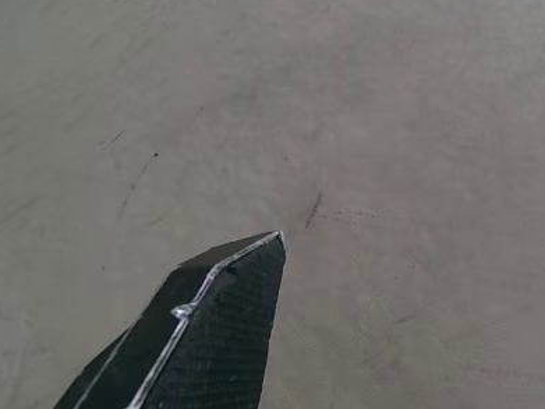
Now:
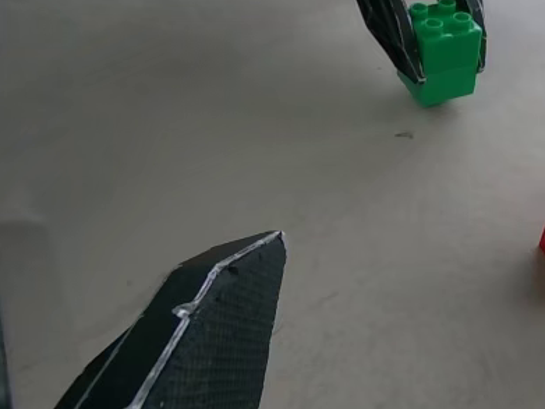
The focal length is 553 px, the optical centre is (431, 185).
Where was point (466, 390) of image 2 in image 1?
[313, 4]
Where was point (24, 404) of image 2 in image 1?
out of view
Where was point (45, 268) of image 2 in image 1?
out of view
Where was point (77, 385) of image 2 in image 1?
on the gripper
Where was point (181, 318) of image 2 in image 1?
on the gripper
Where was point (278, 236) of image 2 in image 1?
on the gripper
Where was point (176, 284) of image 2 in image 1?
on the gripper
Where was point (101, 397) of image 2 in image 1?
on the gripper
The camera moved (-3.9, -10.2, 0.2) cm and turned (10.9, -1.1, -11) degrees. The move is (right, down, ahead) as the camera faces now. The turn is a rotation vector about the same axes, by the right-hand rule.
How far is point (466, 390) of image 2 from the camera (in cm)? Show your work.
In image 1: (313, 4)
Lens distortion: small
Corrected for the turn = (313, 4) rotated by (-10.9, 1.1, 11) degrees = (354, 98)
Shift in y = 98 - 390 = -292 px
Pixels from centre = 98 - 185 = -87 px
Depth = (focal length * move down - pixels from centre * move ahead) / shift = (553 * (-10.2) - (-87) * 0.2) / (-292) = (-5640.6 - (-17.4)) / (-292) = -5623.2 / (-292) = 19.3 cm
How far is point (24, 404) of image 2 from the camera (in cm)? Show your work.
In image 1: out of view, so can't triangulate
Depth ≈ 18.1 cm
